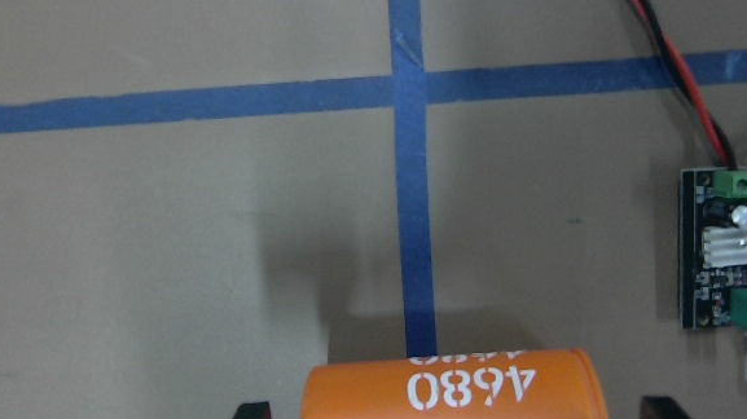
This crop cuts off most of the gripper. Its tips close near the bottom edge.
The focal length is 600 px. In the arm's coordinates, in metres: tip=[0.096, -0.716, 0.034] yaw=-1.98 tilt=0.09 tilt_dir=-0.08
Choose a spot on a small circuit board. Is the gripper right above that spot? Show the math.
Small circuit board: at (743, 261)
Where the gripper would land: (450, 413)
Error right in the image ~ 0.089 m
Error up in the image ~ 0.035 m
Image right, in the arm's axes = (cos(yaw), sin(yaw)) = (cos(-1.98), sin(-1.98)) = (-0.398, -0.917)
Image up, in the arm's axes = (-sin(yaw), cos(yaw)) = (0.917, -0.398)
Move = error right * image right + error up * image up = 0.089 * (-0.398, -0.917) + 0.035 * (0.917, -0.398) = (-0.003, -0.096) m
New position = tip + move = (0.096, -0.716) + (-0.003, -0.096) = (0.093, -0.812) m
Distance to move = sqrt((-0.003)**2 + (-0.096)**2) = 0.096 m
Lined up (within 0.02 m)? 0.096 >= 0.02, so no
